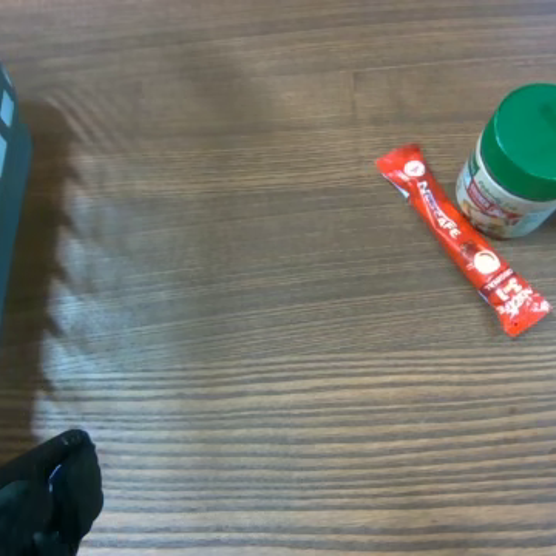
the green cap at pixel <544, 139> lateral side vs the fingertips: Right
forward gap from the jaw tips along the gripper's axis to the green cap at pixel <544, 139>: 8.5 inches
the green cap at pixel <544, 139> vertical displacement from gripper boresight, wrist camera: Up 0.8 inches
